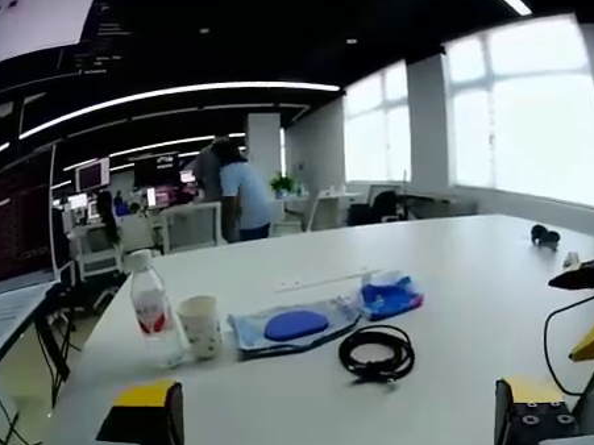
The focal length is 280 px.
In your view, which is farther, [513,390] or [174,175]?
[174,175]

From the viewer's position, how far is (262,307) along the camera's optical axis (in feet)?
1.81

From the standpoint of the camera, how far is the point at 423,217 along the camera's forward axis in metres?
2.76

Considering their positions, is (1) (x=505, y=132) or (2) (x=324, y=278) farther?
(1) (x=505, y=132)

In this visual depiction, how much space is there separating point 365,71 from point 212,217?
3.55m

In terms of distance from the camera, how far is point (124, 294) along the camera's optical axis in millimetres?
676

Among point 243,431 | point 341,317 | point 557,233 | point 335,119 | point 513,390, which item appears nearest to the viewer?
point 513,390

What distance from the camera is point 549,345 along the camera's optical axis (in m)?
0.28

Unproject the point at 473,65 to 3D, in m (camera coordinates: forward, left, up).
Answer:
(2.252, -1.801, 1.831)

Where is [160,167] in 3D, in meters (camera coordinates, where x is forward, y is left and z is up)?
(3.129, 1.692, 0.725)

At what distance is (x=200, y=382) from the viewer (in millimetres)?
322

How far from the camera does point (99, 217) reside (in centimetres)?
238.1

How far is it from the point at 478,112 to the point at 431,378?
301.2 centimetres

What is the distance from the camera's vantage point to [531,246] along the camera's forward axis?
836mm

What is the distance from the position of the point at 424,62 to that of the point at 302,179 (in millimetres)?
4006

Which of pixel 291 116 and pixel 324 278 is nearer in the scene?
pixel 324 278

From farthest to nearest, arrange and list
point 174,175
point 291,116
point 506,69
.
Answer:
point 291,116, point 174,175, point 506,69

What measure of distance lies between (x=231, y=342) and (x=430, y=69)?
354.6 centimetres

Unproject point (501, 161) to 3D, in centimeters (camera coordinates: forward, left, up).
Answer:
(218.8, -196.4, 70.2)

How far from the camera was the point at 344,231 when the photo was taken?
49.82 inches

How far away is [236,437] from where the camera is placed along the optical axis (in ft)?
0.74

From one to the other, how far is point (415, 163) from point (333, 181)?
2.13 meters

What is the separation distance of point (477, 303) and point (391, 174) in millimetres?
3574
